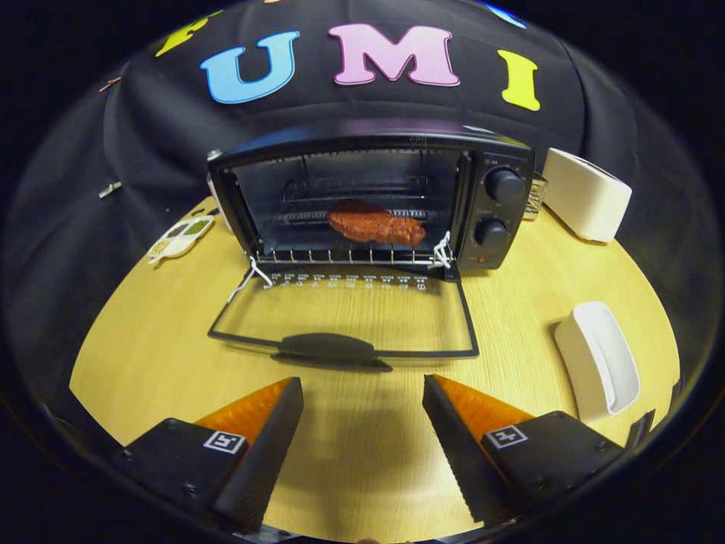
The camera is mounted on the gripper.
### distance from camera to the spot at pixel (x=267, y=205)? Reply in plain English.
The depth of the spot at pixel (x=267, y=205) is 29.9 cm.

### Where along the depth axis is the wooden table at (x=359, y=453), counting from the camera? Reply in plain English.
The depth of the wooden table at (x=359, y=453) is 15.2 cm.

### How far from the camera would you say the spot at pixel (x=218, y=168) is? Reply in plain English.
The camera depth at the spot at pixel (x=218, y=168) is 19.9 cm.

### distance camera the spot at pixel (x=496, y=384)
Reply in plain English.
The distance between the lens and the spot at pixel (x=496, y=384) is 18.5 cm.

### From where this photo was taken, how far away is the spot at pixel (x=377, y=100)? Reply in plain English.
The camera is separated from the spot at pixel (x=377, y=100) by 53.1 cm.

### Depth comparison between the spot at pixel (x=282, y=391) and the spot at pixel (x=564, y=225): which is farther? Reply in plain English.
Of the spot at pixel (x=282, y=391) and the spot at pixel (x=564, y=225), the one farther from the camera is the spot at pixel (x=564, y=225).

